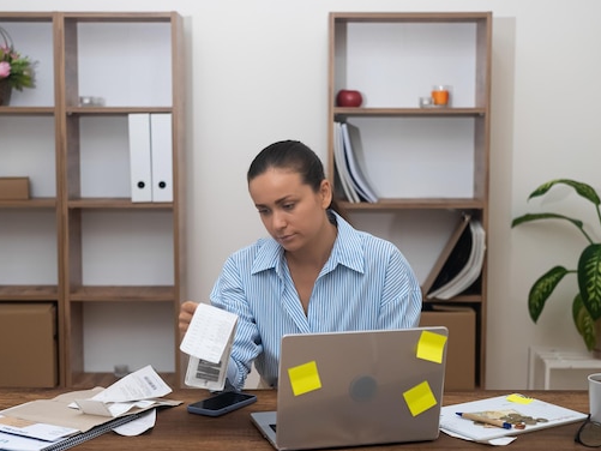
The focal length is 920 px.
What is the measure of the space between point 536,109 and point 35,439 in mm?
2889

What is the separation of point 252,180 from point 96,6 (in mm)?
2056

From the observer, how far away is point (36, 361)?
3.86 metres

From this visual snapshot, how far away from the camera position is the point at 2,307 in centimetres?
390

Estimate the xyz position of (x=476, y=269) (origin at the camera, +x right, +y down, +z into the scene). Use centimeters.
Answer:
(74, 18, 388)

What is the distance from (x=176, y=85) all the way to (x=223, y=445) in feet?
7.34

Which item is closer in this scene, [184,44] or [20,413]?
[20,413]

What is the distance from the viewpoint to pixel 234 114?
410 centimetres

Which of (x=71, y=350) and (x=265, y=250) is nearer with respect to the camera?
(x=265, y=250)

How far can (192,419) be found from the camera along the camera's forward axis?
2.07 meters

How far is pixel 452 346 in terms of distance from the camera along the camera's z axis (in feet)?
12.6

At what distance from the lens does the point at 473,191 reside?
4130 millimetres

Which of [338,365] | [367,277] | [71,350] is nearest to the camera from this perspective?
[338,365]

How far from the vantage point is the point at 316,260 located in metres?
2.47

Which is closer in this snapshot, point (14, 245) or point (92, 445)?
point (92, 445)

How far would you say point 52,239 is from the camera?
417 centimetres

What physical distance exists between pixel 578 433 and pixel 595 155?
95.8 inches

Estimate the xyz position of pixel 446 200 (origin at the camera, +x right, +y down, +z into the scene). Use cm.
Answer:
(63, -11, 400)

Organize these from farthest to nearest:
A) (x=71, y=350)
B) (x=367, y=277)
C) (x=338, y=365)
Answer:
(x=71, y=350) > (x=367, y=277) > (x=338, y=365)

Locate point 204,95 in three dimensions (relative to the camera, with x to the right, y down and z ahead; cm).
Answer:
(-43, -58, 409)

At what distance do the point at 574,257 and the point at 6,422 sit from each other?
2.88 metres

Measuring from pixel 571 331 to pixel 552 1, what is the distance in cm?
147

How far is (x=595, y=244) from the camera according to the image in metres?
3.97
